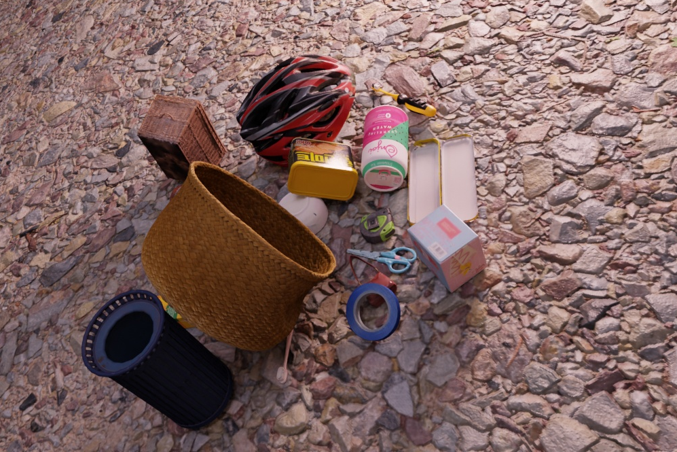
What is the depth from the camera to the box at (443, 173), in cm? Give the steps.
Edges: (463, 134), (463, 221)
Physical span across the line of sight ≈ 16.3 cm
Apparent span = 221 - 134 = 87 px
Focal length ≈ 620 px
Distance from the camera = focal length * physical span / apparent span = 620 * 16.3 / 87 = 116.2 cm
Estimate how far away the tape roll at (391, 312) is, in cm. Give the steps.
Edges: (373, 283), (373, 341)
Physical span across the line of sight ≈ 9.6 cm
Apparent span = 341 - 283 = 58 px
Distance from the camera = focal length * physical span / apparent span = 620 * 9.6 / 58 = 102.6 cm
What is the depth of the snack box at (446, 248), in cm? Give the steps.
Edges: (426, 216), (472, 278)
Physical span across the line of sight ≈ 12.8 cm
Apparent span = sqrt((472 - 426)^2 + (278 - 216)^2) = 77 px
Distance from the camera = focal length * physical span / apparent span = 620 * 12.8 / 77 = 103.1 cm
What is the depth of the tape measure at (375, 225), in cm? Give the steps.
Edges: (360, 231), (393, 218)
Physical span across the line of sight ≈ 6.5 cm
Apparent span = sqrt((393 - 360)^2 + (231 - 218)^2) = 35 px
Distance from the camera = focal length * physical span / apparent span = 620 * 6.5 / 35 = 115.1 cm
